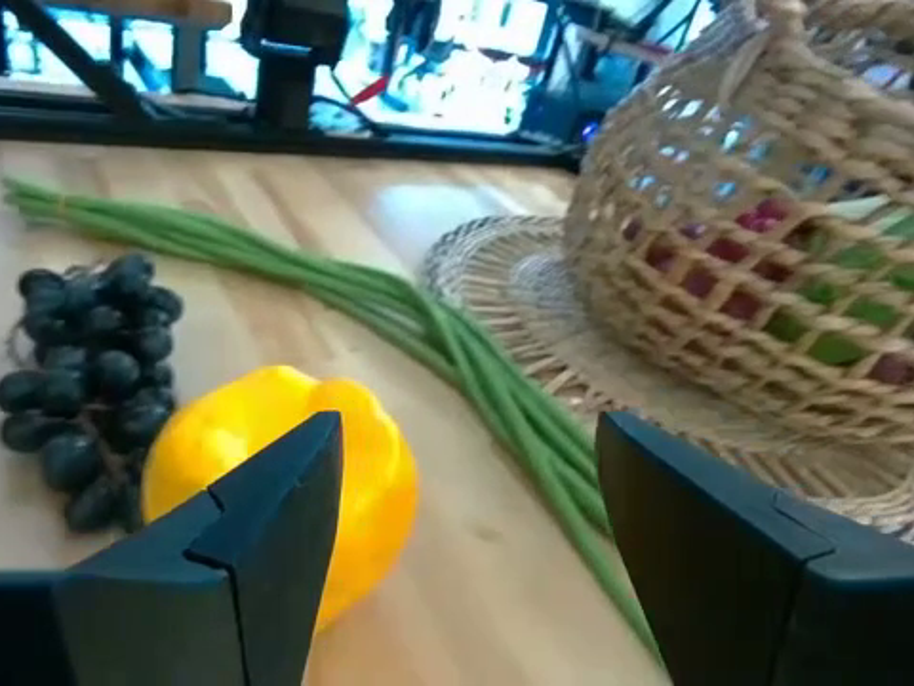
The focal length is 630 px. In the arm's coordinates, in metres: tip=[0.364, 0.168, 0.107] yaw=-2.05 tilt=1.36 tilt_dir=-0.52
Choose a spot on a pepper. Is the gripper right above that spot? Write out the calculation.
Pepper: pixel (374, 484)
Where the gripper would land: below the picture
Offset right in the picture ≈ -0.016 m
Offset up in the picture ≈ 0.044 m
Picture right, in the arm's axes = (cos(yaw), sin(yaw)) = (cos(-2.05), sin(-2.05)) = (-0.461, -0.887)
Picture up, in the arm's axes = (-sin(yaw), cos(yaw)) = (0.887, -0.461)
Move = offset right × picture right + offset up × picture up = -0.016 × (-0.461, -0.887) + 0.044 × (0.887, -0.461) = (0.046, -0.006) m
Goal = tip + move = (0.364, 0.168) + (0.046, -0.006) = (0.410, 0.162) m
Length of the move = √(0.046² + (-0.006)²) = 0.046 m
Lined up (within 0.02 m)? 0.046 ≥ 0.02, so no
